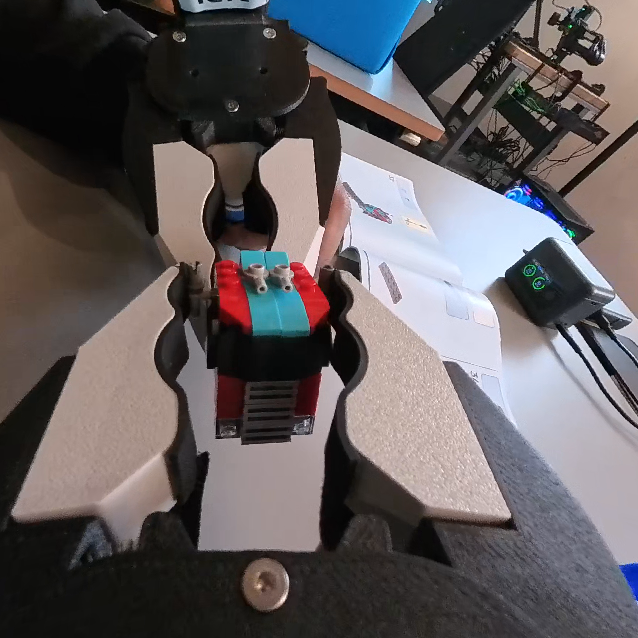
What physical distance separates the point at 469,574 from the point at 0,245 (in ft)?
0.76

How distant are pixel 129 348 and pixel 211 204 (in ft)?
0.31

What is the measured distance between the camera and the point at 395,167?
0.53 meters

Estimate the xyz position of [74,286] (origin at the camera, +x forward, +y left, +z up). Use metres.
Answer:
(0.190, 0.127, 0.017)

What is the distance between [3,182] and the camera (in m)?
0.20

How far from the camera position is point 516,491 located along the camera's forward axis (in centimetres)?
7.3

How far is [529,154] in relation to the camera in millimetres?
2804

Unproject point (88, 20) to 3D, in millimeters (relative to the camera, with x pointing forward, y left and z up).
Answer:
(221, 141, 182)

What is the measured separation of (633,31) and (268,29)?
3.87 m

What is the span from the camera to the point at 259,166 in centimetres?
16.7

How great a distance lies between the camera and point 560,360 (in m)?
0.41

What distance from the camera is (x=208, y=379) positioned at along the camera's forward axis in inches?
7.87

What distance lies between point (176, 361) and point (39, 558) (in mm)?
52

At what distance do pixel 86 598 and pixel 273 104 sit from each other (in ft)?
0.58

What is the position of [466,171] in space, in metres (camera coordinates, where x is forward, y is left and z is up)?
(2.812, -0.943, 0.992)

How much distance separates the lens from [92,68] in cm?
22.1

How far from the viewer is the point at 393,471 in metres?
0.07

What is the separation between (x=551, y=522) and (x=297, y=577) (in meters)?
0.04
